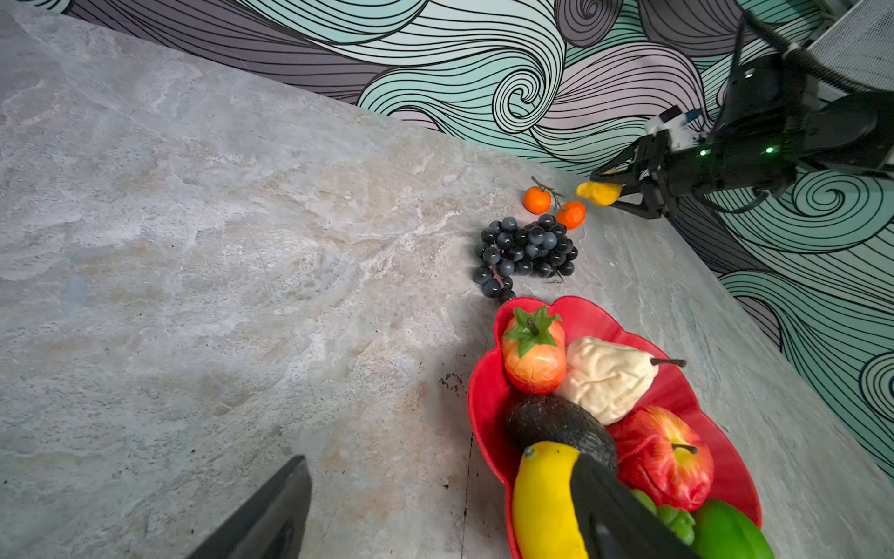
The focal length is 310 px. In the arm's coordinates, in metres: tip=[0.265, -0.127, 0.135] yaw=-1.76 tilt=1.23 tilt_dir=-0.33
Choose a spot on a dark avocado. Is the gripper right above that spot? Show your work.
Dark avocado: pixel (545, 418)
Spot straight below the gripper: (358, 524)
Gap right in the image ≈ 0.116 m
Gap up in the image ≈ 0.058 m
Image right, in the arm's axes = (cos(yaw), sin(yaw)) = (cos(-1.76), sin(-1.76)) = (-0.188, -0.982)
Image up, in the arm's axes = (-sin(yaw), cos(yaw)) = (0.982, -0.188)
Move = gap right × image right + gap up × image up = 0.116 × (-0.188, -0.982) + 0.058 × (0.982, -0.188) = (0.035, -0.125) m
Goal = tip + move = (0.265, -0.127) + (0.035, -0.125) = (0.300, -0.252) m
Distance to move = √(0.035² + (-0.125)²) = 0.130 m
Lined up (within 0.02 m)? 0.130 ≥ 0.02, so no
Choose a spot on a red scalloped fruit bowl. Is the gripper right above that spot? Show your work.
Red scalloped fruit bowl: pixel (585, 319)
Spot straight below the gripper: (358, 524)
Gap right in the image ≈ 0.195 m
Gap up in the image ≈ 0.164 m
Image right, in the arm's axes = (cos(yaw), sin(yaw)) = (cos(-1.76), sin(-1.76)) = (-0.188, -0.982)
Image up, in the arm's axes = (-sin(yaw), cos(yaw)) = (0.982, -0.188)
Move = gap right × image right + gap up × image up = 0.195 × (-0.188, -0.982) + 0.164 × (0.982, -0.188) = (0.124, -0.222) m
Goal = tip + move = (0.265, -0.127) + (0.124, -0.222) = (0.389, -0.349) m
Distance to move = √(0.124² + (-0.222)²) = 0.254 m
Lined up (within 0.02 m)? 0.254 ≥ 0.02, so no
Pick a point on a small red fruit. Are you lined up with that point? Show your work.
Small red fruit: pixel (666, 460)
Spot straight below the gripper: (358, 524)
Gap right in the image ≈ 0.197 m
Gap up in the image ≈ 0.035 m
Image right, in the arm's axes = (cos(yaw), sin(yaw)) = (cos(-1.76), sin(-1.76)) = (-0.188, -0.982)
Image up, in the arm's axes = (-sin(yaw), cos(yaw)) = (0.982, -0.188)
Move = gap right × image right + gap up × image up = 0.197 × (-0.188, -0.982) + 0.035 × (0.982, -0.188) = (-0.003, -0.200) m
Goal = tip + move = (0.265, -0.127) + (-0.003, -0.200) = (0.262, -0.327) m
Distance to move = √((-0.003)² + (-0.200)²) = 0.200 m
Lined up (within 0.02 m)? 0.200 ≥ 0.02, so no
